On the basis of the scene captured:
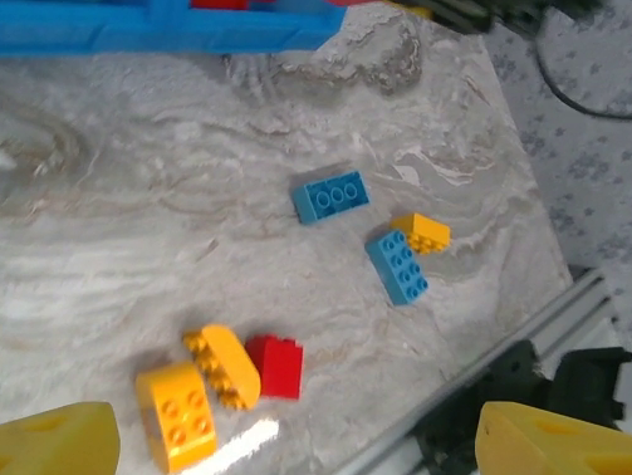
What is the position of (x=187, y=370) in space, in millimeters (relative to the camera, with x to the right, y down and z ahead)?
(-78, 81, 296)

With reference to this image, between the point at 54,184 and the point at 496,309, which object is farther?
the point at 496,309

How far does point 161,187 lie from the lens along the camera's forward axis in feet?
1.142

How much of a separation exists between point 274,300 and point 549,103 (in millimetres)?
515

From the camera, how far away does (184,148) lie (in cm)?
36.5

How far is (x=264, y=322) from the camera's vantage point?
0.374m

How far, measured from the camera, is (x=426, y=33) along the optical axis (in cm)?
57.5

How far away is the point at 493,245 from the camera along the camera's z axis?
56.5cm

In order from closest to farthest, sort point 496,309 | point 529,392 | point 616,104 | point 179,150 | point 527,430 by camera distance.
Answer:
point 527,430 → point 179,150 → point 529,392 → point 496,309 → point 616,104

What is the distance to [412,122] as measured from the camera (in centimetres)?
52.7

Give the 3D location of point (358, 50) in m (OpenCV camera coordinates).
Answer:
(0.042, -0.188, 0.501)

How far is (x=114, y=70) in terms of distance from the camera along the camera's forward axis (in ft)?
1.133

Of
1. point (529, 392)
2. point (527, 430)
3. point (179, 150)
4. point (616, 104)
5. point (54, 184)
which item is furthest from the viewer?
point (616, 104)

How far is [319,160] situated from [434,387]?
237mm

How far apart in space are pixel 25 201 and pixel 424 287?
0.327 metres

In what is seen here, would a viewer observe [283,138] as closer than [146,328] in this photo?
No

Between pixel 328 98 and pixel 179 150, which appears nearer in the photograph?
pixel 179 150

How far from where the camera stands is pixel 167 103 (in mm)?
364

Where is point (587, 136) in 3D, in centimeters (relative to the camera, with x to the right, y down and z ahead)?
(35.4, -13.2, 66.1)

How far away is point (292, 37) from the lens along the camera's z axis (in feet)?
1.278

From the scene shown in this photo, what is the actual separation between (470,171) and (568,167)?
210 mm

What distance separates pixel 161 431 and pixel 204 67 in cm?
27.2

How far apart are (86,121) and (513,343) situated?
476 millimetres
